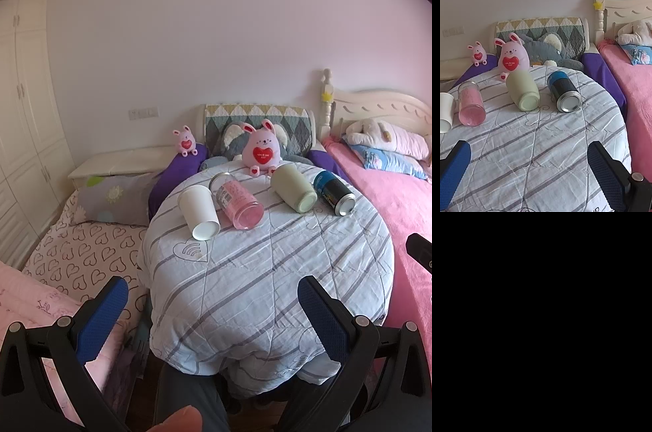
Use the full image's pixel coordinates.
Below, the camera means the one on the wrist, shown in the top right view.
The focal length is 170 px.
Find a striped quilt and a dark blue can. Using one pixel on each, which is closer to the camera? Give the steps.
Striped quilt: at (526, 157), depth ≈ 31.8 cm
Dark blue can: at (564, 92), depth ≈ 39.3 cm
Comparison: 31.8 < 39.3
Answer: striped quilt
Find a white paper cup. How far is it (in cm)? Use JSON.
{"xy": [443, 112], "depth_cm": 38.8}
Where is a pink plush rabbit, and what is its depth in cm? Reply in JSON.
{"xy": [510, 57], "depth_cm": 57.1}
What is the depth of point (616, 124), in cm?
36.2
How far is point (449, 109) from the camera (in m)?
0.408
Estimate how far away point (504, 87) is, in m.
0.551
